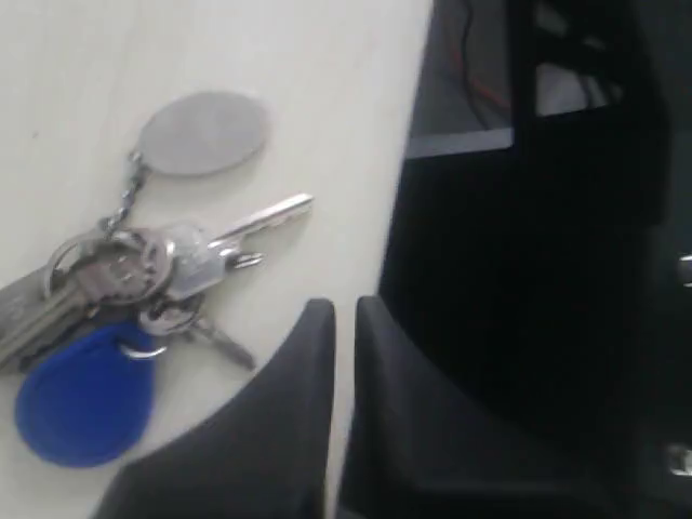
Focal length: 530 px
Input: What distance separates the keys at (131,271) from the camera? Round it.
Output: about 14 centimeters
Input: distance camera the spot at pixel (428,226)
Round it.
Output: about 17 centimeters
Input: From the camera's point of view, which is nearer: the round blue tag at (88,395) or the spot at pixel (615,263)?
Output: the round blue tag at (88,395)
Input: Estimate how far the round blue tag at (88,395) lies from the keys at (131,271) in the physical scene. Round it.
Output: about 3 centimeters
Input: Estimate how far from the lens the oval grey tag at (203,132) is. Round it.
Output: about 16 centimeters
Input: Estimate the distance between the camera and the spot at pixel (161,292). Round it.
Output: about 14 centimeters
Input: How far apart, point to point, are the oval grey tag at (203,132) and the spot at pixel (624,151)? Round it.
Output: about 14 centimeters
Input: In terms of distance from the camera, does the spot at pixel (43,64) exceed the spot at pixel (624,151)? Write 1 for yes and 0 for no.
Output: 0
